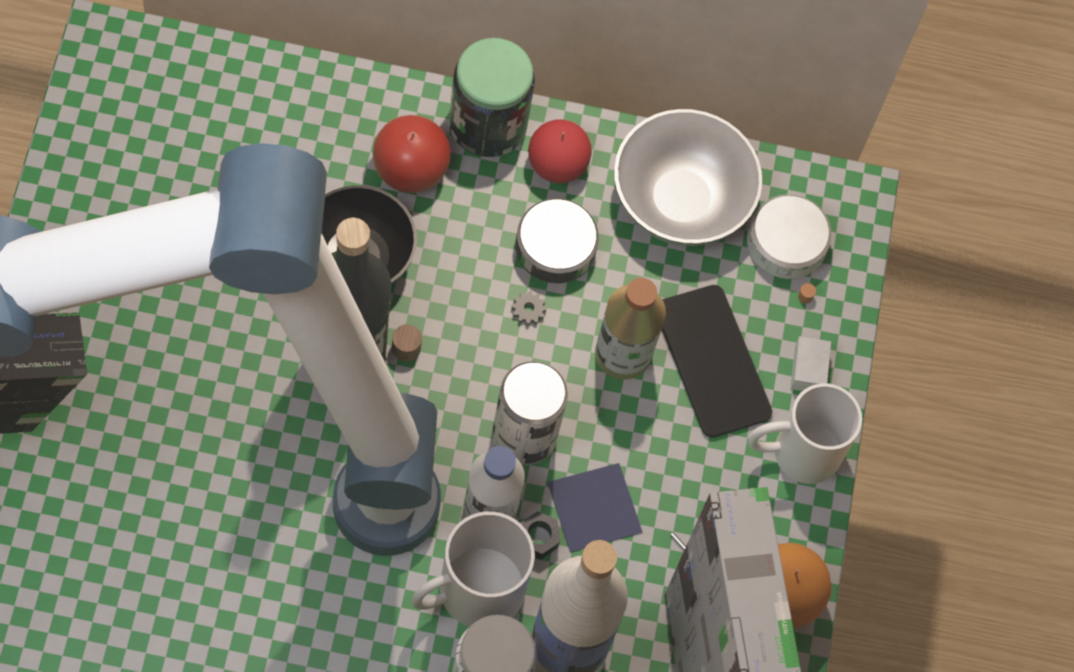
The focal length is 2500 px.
What's the z-distance of the nut near (547,525) from the camera? 2.48 metres
What's the straight distance from the can near (789,236) over to the spot at pixel (64,483)? 0.78 metres
Check whether the distance from the camera to the block near (810,363) exceeds 4 metres. No
Give me the range from the camera to the spot at pixel (226,478). 2.48 metres
